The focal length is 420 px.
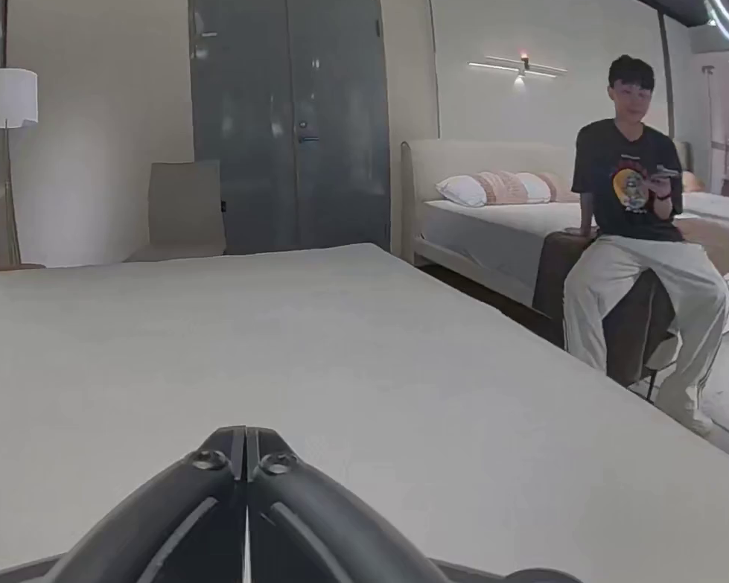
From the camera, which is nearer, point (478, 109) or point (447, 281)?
point (447, 281)

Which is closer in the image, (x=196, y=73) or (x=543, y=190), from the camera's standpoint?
(x=196, y=73)

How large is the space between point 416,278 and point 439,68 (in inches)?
102.33

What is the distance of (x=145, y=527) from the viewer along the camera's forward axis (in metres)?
0.063

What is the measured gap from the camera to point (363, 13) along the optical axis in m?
2.736

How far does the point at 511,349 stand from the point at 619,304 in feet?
3.194

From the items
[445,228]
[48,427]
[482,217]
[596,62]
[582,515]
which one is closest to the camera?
[582,515]

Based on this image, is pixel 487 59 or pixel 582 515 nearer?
pixel 582 515

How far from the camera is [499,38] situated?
315.3 centimetres

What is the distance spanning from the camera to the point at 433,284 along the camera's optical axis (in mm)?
1086

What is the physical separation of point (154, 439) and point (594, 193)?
1.711 metres

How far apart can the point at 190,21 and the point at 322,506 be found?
10.301 feet

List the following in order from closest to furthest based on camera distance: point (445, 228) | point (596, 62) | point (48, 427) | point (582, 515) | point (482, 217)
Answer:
point (582, 515), point (48, 427), point (482, 217), point (445, 228), point (596, 62)

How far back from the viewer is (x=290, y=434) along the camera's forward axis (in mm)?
487

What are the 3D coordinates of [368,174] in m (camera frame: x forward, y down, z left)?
(3.114, -0.869, -0.046)

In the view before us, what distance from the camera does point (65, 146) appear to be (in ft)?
7.346

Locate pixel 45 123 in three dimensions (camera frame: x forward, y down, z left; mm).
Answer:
(2139, -1135, 2127)

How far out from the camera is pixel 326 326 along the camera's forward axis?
0.812 metres

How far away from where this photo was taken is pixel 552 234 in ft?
6.117

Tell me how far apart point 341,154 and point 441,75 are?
1.071m

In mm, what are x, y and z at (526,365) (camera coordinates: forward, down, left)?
(665, 121, -266)

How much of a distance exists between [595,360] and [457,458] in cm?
120.9

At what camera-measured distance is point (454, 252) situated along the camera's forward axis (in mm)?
2675
